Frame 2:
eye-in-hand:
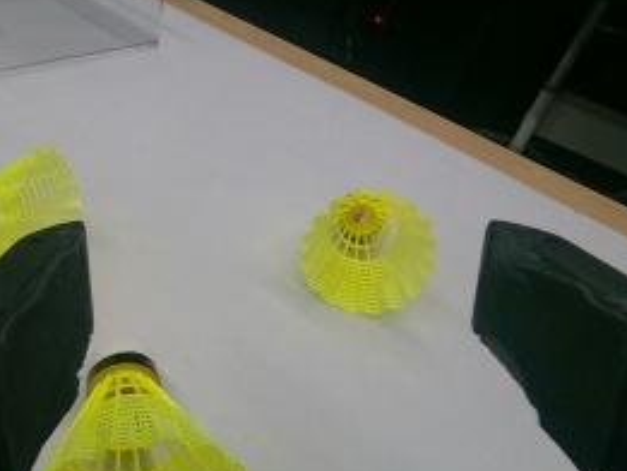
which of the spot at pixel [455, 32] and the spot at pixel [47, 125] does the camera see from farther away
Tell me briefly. The farther one is the spot at pixel [455, 32].
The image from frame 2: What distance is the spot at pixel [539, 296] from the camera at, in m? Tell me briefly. Its depth is about 0.082 meters.
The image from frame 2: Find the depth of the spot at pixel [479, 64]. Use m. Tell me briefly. 1.718 meters, roughly.
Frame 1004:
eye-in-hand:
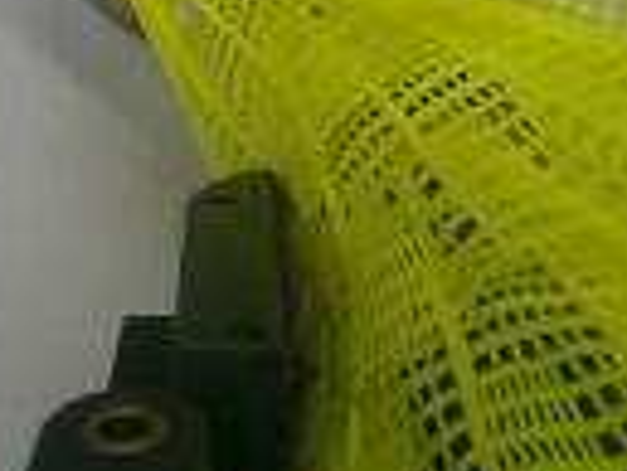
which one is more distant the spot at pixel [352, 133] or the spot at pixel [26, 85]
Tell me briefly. The spot at pixel [26, 85], it's more distant.
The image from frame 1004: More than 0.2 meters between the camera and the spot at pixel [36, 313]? no
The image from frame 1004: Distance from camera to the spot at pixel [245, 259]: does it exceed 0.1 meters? no
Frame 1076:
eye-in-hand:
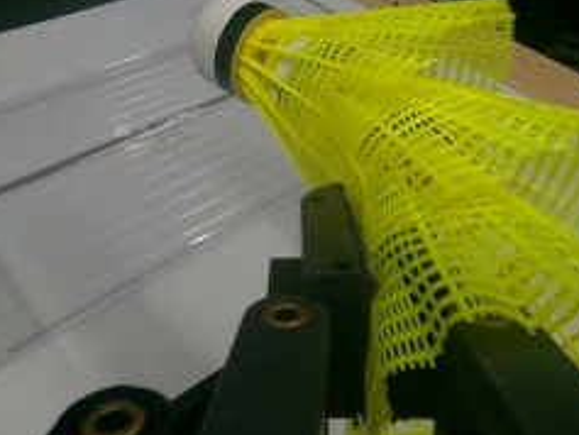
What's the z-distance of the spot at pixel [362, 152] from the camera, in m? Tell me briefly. I'd say 0.091 meters.
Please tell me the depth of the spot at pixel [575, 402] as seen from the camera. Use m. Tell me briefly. Approximately 0.054 meters.
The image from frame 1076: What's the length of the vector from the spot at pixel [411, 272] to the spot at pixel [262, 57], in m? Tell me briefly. It comes to 0.067 meters.
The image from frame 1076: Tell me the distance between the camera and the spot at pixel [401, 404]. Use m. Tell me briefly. Approximately 0.072 meters.
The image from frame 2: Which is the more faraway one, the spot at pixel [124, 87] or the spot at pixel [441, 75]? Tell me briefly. Farther: the spot at pixel [441, 75]
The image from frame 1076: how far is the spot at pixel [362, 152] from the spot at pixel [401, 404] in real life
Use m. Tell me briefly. Approximately 0.041 meters.
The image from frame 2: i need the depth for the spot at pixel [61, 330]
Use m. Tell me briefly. Approximately 0.074 meters.
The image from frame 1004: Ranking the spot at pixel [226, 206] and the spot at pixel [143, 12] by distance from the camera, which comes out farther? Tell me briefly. The spot at pixel [143, 12] is the more distant one.
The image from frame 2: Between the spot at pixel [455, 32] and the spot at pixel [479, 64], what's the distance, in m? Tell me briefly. Somewhere around 0.130 meters.
